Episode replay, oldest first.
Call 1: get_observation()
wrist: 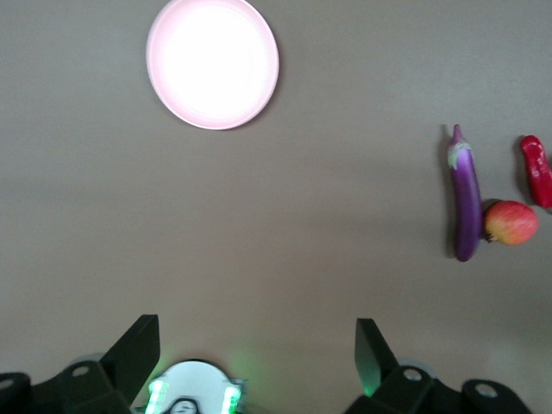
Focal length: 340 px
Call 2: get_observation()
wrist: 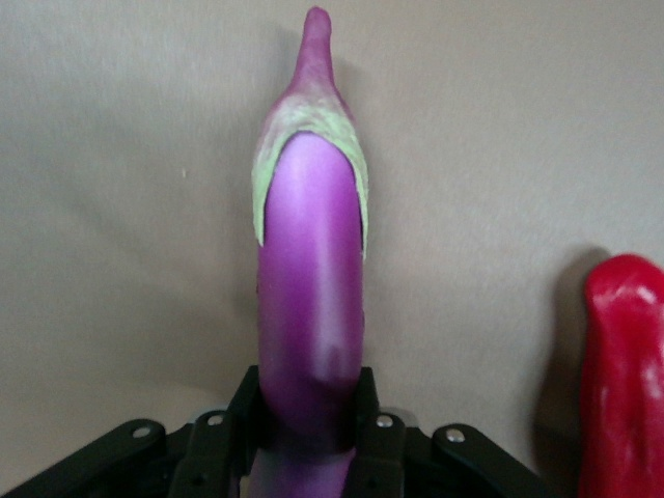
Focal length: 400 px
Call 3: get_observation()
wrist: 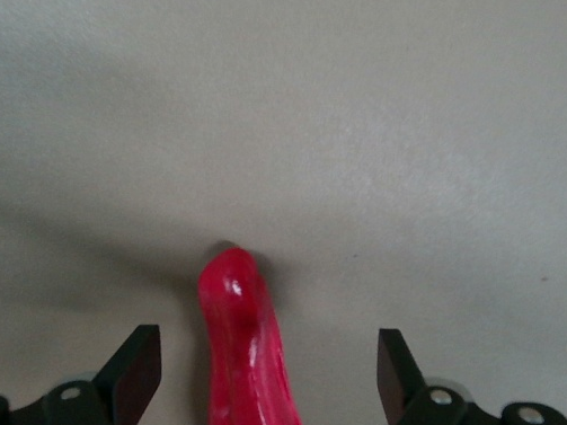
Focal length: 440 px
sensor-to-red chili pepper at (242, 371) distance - 7.0in.
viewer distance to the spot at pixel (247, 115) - 7.3in.
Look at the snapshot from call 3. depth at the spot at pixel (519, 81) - 7.8in.
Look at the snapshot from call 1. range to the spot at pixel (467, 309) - 26.5in.
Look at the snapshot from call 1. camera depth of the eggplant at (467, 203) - 22.7in.
